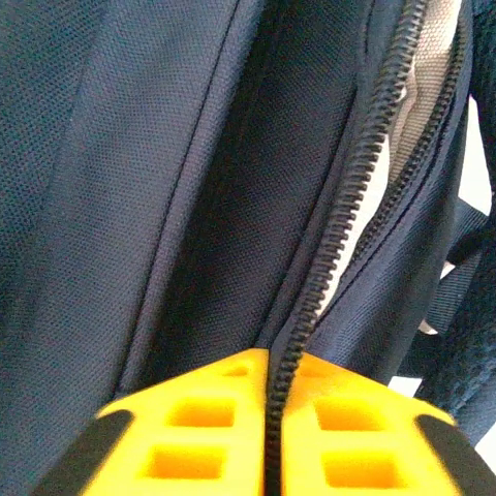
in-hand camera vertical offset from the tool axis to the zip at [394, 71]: 6.6 centimeters up
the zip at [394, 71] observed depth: 6.4 centimeters
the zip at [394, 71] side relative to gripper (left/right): Right
